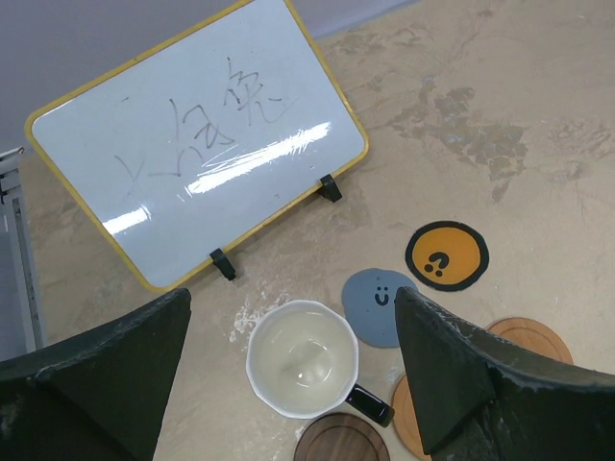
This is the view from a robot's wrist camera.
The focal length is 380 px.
Looking down from my wrist, is the blue-grey coaster at x=368, y=293 off to my left?
No.
How much space is there between your fingertips and the tan-orange coaster at x=528, y=333?
13.0 inches.
In gripper-forward terms, how far away is the blue-grey coaster at x=368, y=293 from the tips?
5.7 inches.
